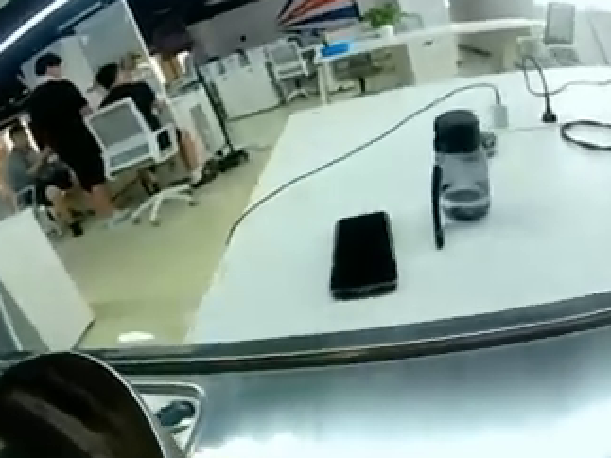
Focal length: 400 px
Q: whether the spot at pixel (184,97) is farther from the viewer than the spot at pixel (114,326)
(A) Yes
(B) No
A: A
Q: How far is the spot at pixel (203,173) from where the picture was taken?
(A) 3.55 metres
(B) 6.62 metres
A: A
Q: how far behind the spot at pixel (174,392), depth-wise, is the spot at pixel (367,199)?
(A) 0.31 metres
(B) 0.57 metres
A: A
